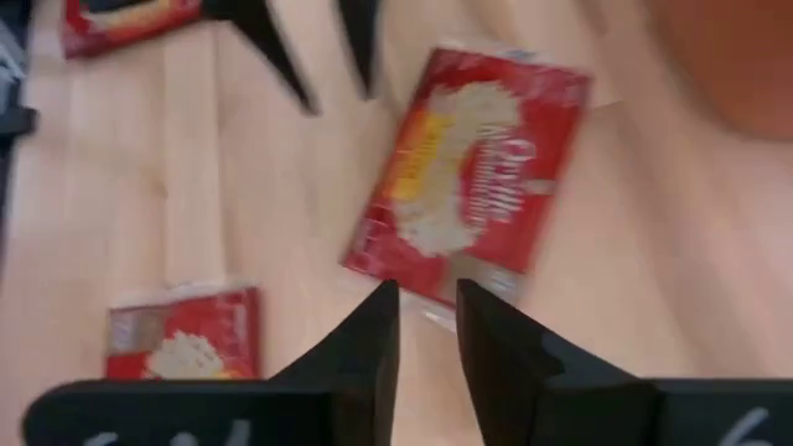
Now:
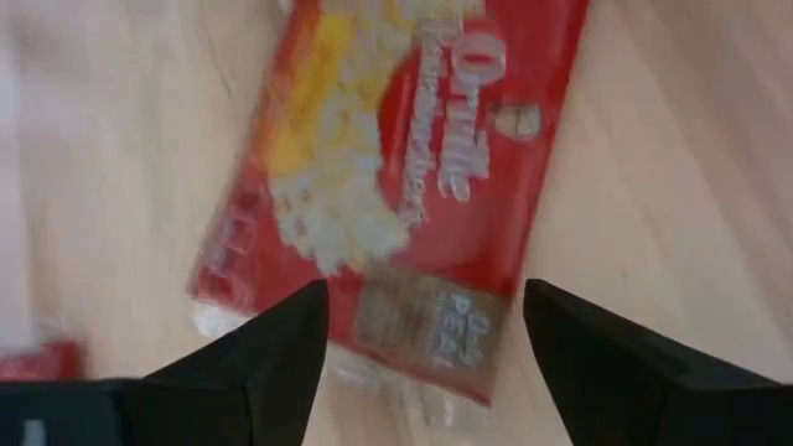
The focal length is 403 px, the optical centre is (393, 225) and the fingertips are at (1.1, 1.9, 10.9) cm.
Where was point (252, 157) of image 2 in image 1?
[383, 190]
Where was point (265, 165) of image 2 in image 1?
[391, 195]
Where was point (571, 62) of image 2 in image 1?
[561, 158]
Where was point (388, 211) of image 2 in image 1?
[464, 225]
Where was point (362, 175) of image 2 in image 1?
[450, 205]
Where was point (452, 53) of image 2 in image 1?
[503, 145]
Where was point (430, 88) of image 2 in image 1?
[490, 162]
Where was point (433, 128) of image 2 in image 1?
[491, 183]
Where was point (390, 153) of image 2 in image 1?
[467, 195]
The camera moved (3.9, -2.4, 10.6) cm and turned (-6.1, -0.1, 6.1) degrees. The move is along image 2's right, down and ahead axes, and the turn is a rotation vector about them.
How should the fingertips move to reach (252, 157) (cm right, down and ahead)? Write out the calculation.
Same point in image 1: (383, 190)
Lens distortion: small
Without the rotation = (383, 190) rotated by (6.1, 0.1, -6.1) degrees = (378, 148)
Disparity in x = 378 - 252 = 126 px
Pixels from centre = 378 - 393 = -15 px
Depth = (focal length * move right - pixels from centre * move ahead) / disparity = (403 * 3.9 - (-15) * 10.6) / 126 = (1571.7 - (-159)) / 126 = 1730.7 / 126 = 13.7 cm
Right of the camera = (x - centre x) * depth / focal length = (252 - 393) * 13.7 / 403 = -4.8 cm
Down from the camera = (y - centre y) * depth / focal length = (157 - 225) * 13.7 / 403 = -2.3 cm
From the fingertips = (right, down, depth) - fingertips = (-4.8, -2.3, 13.7) - (1.1, 1.9, 10.9) = (-5.9, -4.2, 2.8) cm
Would closing now pinch that exact spot? no
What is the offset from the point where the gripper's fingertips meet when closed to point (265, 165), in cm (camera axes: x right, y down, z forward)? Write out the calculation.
Same point in image 1: (391, 195)
Lens distortion: small
Without the rotation = (391, 195) rotated by (6.1, 0.1, -6.1) degrees = (386, 152)
Disparity in x = 386 - 265 = 121 px
Pixels from centre = 386 - 393 = -7 px
Depth = (focal length * move right - pixels from centre * move ahead) / disparity = (403 * 3.9 - (-7) * 10.6) / 121 = (1571.7 - (-74.2)) / 121 = 1645.9 / 121 = 13.6 cm
Right of the camera = (x - centre x) * depth / focal length = (265 - 393) * 13.6 / 403 = -4.3 cm
Down from the camera = (y - centre y) * depth / focal length = (165 - 225) * 13.6 / 403 = -2.0 cm
From the fingertips = (right, down, depth) - fingertips = (-4.3, -2.0, 13.6) - (1.1, 1.9, 10.9) = (-5.4, -3.9, 2.7) cm
Would closing now pinch that exact spot? no
